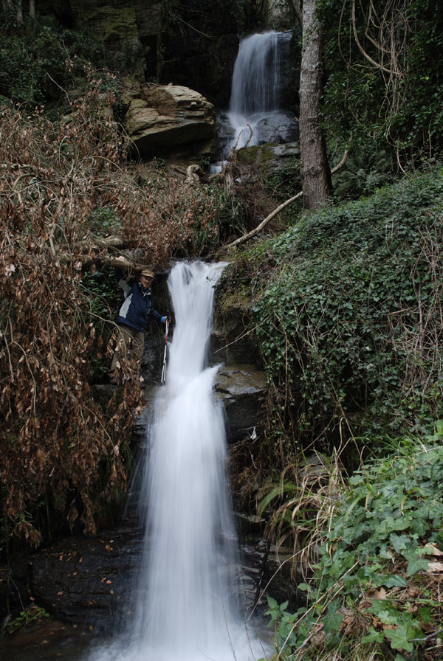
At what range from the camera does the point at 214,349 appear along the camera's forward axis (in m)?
6.46

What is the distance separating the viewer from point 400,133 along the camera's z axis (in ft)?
24.2

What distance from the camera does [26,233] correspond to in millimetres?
4098

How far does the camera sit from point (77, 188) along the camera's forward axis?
489cm

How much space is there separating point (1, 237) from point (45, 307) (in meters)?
0.71

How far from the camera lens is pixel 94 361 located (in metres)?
6.40

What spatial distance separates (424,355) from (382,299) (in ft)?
2.60

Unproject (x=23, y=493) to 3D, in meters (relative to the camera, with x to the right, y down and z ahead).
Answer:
(-1.89, 1.56, 4.15)

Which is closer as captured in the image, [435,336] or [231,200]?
[435,336]

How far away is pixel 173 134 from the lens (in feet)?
39.8

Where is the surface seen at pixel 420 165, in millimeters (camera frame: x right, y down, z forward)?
(3248, -2693, 7117)

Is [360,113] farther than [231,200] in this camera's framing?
No

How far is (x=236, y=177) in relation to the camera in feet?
33.9

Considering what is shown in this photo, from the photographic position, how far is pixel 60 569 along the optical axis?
4.86 meters

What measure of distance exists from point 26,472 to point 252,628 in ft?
8.63

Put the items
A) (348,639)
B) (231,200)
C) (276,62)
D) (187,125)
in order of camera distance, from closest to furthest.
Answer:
(348,639) → (231,200) → (187,125) → (276,62)

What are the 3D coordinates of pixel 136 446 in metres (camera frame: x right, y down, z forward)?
(-1.06, 1.45, 5.45)

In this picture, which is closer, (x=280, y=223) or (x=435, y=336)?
(x=435, y=336)

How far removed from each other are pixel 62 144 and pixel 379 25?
5.76m

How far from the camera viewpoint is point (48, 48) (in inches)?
480

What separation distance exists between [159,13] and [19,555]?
15798mm

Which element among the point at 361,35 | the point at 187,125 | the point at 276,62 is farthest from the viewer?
the point at 276,62

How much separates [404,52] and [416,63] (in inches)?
16.2
